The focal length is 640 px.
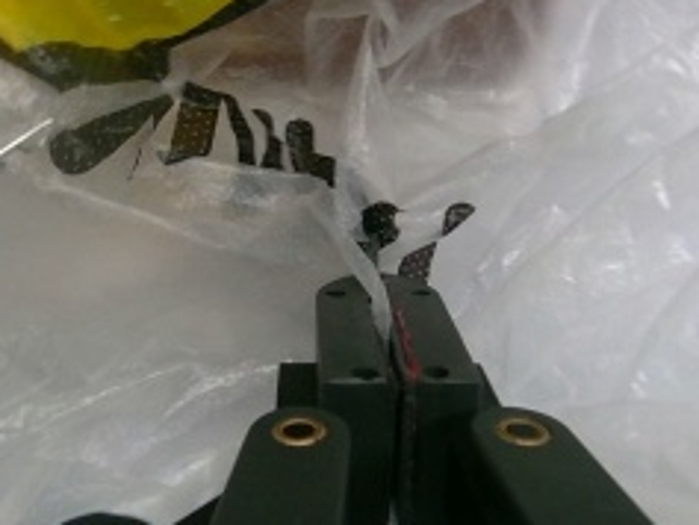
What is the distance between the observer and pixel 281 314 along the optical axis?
0.162 meters

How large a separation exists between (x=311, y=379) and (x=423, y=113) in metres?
0.098

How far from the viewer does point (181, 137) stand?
0.158m

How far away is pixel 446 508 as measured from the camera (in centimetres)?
8.2

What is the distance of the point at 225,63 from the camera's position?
152 mm

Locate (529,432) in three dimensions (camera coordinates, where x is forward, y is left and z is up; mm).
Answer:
(76, -21, -20)

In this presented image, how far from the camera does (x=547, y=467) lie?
0.223ft

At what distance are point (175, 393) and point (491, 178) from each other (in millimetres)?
98

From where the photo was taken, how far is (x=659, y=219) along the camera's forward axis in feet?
0.589

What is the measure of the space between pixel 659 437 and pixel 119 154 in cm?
16.0

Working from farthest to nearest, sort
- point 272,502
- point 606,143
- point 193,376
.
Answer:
point 606,143, point 193,376, point 272,502

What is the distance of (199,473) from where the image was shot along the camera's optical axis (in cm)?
14.3

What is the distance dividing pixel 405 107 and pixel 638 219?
0.070 meters

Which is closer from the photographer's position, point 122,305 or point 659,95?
point 122,305

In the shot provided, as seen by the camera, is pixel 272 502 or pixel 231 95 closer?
pixel 272 502

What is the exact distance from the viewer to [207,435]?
0.149 m

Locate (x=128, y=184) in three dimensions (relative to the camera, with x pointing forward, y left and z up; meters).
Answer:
(0.161, 0.056, 0.020)

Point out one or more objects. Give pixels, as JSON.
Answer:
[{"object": "bag film", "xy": [641, 237]}]
